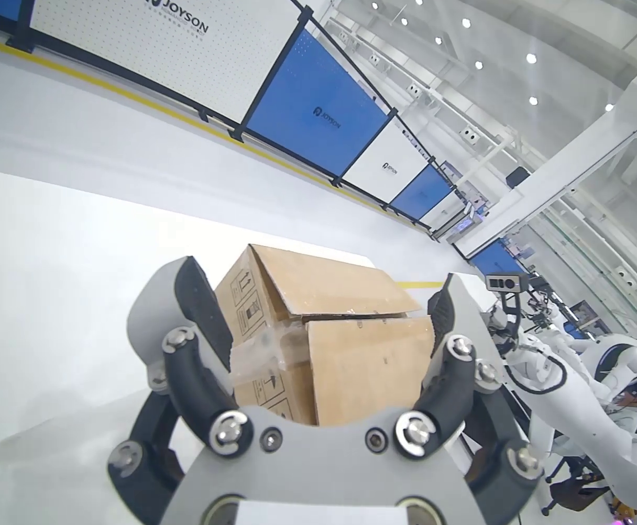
Input: At what distance from the camera does the spot at column 229, row 199 appear? Use a full sentence.
Output: The camera is separated from the spot at column 229, row 199 by 5.7 feet.
Input: Need depth of the spot at column 316, row 395 from the camera. Use a full sentence.
Output: Measured from the camera, the spot at column 316, row 395 is 0.7 feet away.
Input: How far into the scene is the spot at column 196, row 187, counting from the camera? Use a full sentence.
Output: The camera sees the spot at column 196, row 187 at a depth of 5.2 feet.
Input: Estimate, in the real 3D scene, the distance from the spot at column 306, row 158 to the spot at column 116, row 159. Use a full sentence.
Output: The distance of the spot at column 306, row 158 from the spot at column 116, row 159 is about 6.6 feet.
